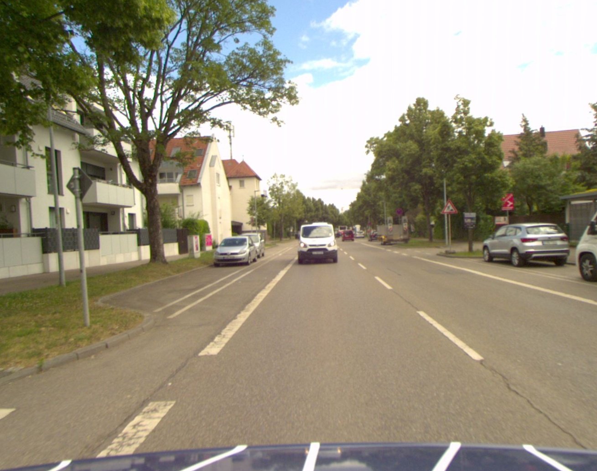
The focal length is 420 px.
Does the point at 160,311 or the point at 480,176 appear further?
the point at 480,176

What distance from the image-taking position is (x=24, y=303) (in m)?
10.5

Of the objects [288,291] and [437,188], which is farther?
[437,188]

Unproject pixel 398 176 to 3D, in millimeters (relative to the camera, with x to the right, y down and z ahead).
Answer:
(8303, -4878, 33938)

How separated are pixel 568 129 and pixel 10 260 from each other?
55366 mm

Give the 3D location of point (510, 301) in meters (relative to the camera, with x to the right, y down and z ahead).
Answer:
(4.64, 1.44, 8.86)

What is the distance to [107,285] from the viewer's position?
13.2 metres

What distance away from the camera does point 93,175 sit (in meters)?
25.0

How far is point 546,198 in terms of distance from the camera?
28.7 meters

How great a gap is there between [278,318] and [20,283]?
38.0 feet

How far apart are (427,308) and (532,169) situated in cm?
2584

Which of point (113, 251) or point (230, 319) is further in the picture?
point (113, 251)

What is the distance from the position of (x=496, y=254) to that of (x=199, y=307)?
40.3 ft

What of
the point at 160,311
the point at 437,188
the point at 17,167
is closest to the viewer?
the point at 160,311

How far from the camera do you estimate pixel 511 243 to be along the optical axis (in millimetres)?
14982

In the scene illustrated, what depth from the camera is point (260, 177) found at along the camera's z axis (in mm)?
70187

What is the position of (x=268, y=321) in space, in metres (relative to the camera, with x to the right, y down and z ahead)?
(-0.55, 1.64, 7.94)

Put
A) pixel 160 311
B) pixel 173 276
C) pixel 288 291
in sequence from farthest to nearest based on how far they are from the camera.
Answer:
pixel 173 276 > pixel 288 291 > pixel 160 311

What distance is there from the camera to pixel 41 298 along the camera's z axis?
11.1 metres

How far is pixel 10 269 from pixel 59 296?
258 inches

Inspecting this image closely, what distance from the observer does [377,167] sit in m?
53.5

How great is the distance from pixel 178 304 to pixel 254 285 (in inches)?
137

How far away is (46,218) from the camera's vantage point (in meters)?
19.4
